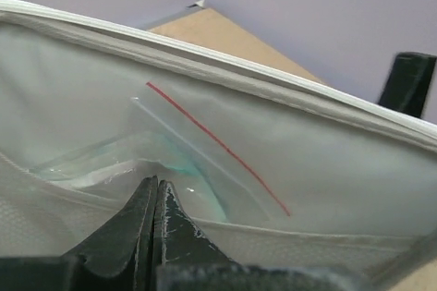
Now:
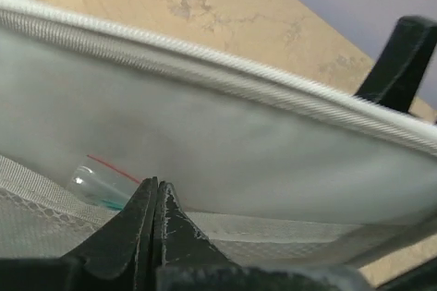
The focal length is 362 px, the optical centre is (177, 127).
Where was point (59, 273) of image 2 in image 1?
on the gripper
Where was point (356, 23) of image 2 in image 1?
[357, 84]
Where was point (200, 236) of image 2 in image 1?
on the gripper
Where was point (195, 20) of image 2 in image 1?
hidden
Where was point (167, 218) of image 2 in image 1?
on the gripper
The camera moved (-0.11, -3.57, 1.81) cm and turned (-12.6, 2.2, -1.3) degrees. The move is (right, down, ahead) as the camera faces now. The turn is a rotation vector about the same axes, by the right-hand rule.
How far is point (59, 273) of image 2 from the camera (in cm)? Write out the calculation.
Match in image 1: it moves with the camera, so can't triangulate
Depth by eye ≈ 3.4 cm
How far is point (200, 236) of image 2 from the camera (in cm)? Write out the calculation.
Match in image 1: it moves with the camera, so can't triangulate
Depth by eye ≈ 8.9 cm
